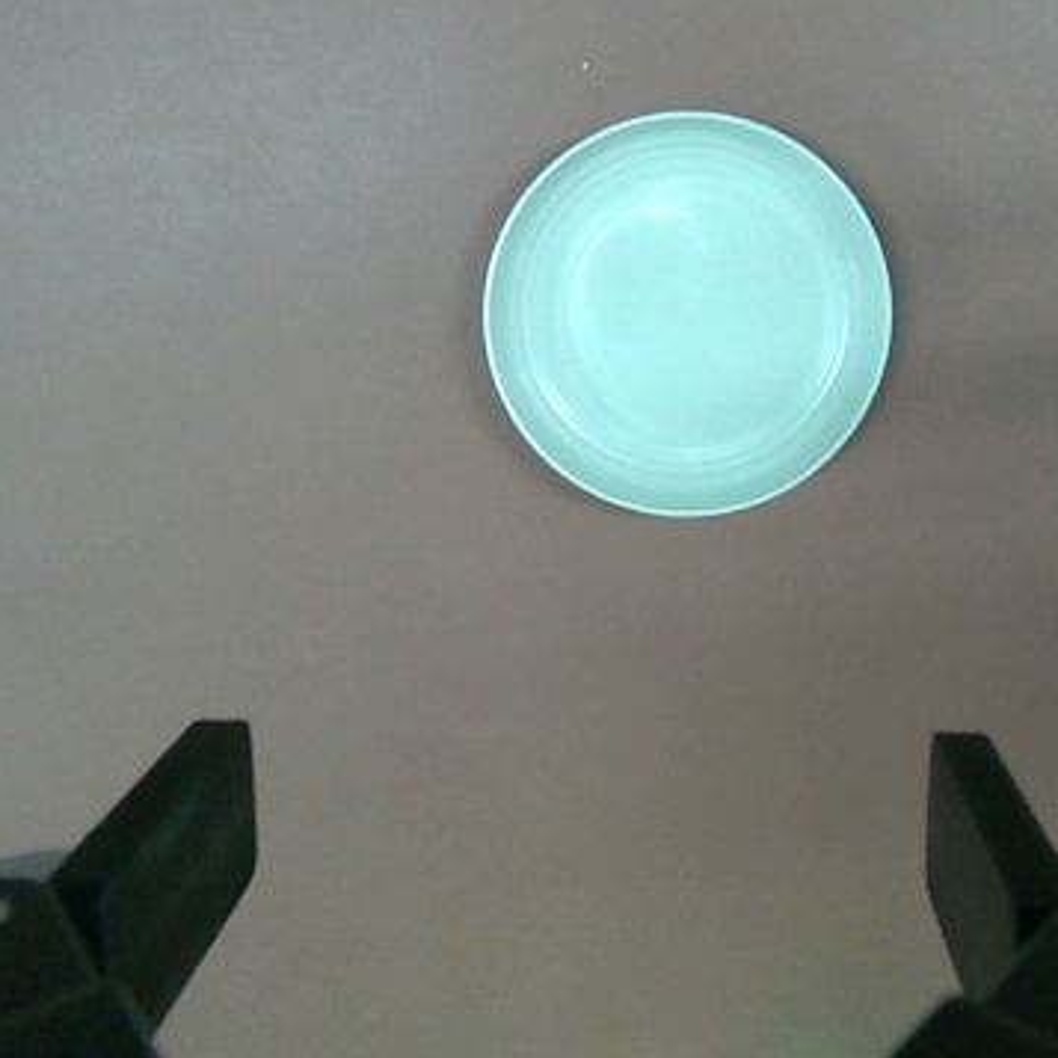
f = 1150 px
Prompt: Tell me the distance between the camera and the green plate. (Unit: millimeters)
Response: 540

Prompt: How wide is the green plate from the gripper's point of view? (Unit: millimeters)
Response: 186

